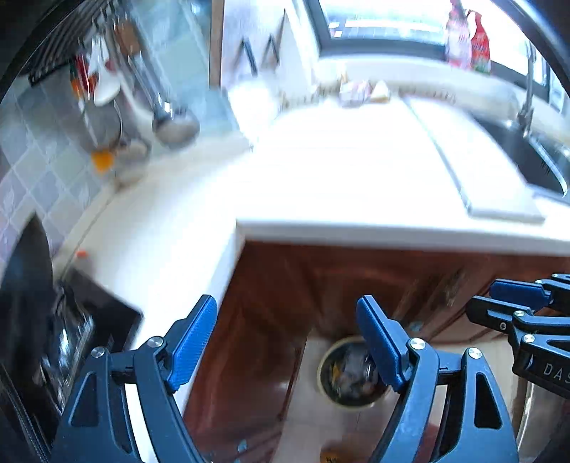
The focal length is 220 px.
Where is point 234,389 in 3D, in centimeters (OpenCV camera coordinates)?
(-8.9, 26.6, 32.1)

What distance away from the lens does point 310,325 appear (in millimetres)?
658

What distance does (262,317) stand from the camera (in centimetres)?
42.4

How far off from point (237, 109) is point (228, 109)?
0.02 m

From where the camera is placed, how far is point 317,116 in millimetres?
444

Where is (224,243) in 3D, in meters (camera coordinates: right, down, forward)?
(-0.071, 0.002, 0.258)

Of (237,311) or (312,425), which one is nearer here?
(237,311)

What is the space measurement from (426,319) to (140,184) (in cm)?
78.3

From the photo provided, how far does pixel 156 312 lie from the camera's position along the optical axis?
216 mm

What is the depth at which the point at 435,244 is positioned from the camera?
0.21 metres

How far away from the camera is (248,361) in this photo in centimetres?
37.6

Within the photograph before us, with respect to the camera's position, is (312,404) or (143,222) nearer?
(143,222)

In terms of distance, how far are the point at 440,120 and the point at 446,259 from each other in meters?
0.31

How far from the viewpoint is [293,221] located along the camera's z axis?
0.827 feet

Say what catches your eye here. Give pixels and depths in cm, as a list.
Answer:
- tabletop (338, 171): 28.7 cm
- bin (351, 374): 65.3 cm

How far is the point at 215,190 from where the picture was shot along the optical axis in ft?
1.11

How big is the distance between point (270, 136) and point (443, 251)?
38.2cm

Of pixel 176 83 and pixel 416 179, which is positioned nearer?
pixel 416 179
